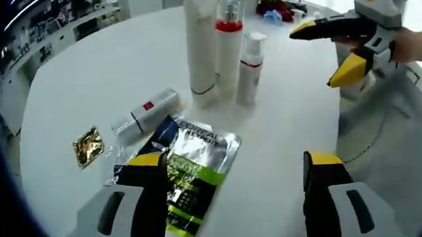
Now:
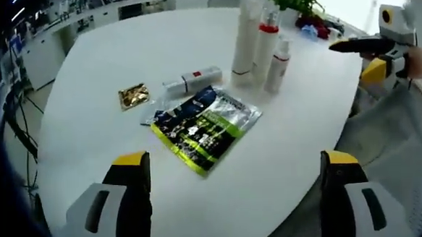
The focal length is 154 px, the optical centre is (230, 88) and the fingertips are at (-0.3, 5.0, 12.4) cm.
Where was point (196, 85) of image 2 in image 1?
[150, 120]
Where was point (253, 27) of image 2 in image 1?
[208, 27]
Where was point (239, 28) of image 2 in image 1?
[188, 34]
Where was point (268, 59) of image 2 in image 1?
[234, 65]
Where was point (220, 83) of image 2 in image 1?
[180, 109]
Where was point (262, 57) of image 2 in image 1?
[226, 63]
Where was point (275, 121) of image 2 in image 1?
[259, 146]
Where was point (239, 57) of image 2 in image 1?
[197, 71]
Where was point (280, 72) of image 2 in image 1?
[253, 81]
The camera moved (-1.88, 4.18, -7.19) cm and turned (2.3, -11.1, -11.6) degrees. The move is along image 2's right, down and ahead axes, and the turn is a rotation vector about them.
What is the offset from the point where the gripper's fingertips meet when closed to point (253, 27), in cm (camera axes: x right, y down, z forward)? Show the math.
Match in image 1: (208, 27)
Lens distortion: small
With the camera's turn undone = (208, 27) rotated by (-2.3, 11.1, 11.6) degrees = (250, 34)
Disparity in y = 34 − 27 = 7 px, too small to triangulate
Depth by eye ≈ 25.8 cm
Right of the camera ≈ 4.1 cm
Down from the camera ≈ -11.1 cm
Offset = (right, down, depth) − fingertips = (4.1, -11.1, 25.8) − (-0.3, 5.0, 12.4) = (4.4, -16.1, 13.4) cm
Between the fingers? no
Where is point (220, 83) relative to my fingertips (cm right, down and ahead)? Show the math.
Match in image 1: (180, 109)
Lens distortion: small
With the camera's turn undone = (180, 109) rotated by (-2.3, 11.1, 11.6) degrees = (207, 107)
Disparity in y = 107 − 83 = 24 px
Pixels from centre = 107 − 88 = 19 px
Depth = (focal length × move down − pixels from centre × move ahead) / disparity = (154 × 4.18 − 19 × (-7.19)) / 24 = (643.72 − (-136.61)) / 24 = 780.33 / 24 = 32.5 cm
Right of the camera = (x − centre x) × depth / focal length = (220 − 230) × 32.5 / 154 = -2.1 cm
Down from the camera = (y − centre y) × depth / focal length = (83 − 88) × 32.5 / 154 = -1.1 cm
Offset = (right, down, depth) − fingertips = (-2.1, -1.1, 32.5) − (-0.3, 5.0, 12.4) = (-1.8, -6.1, 20.1) cm
Between the fingers? no
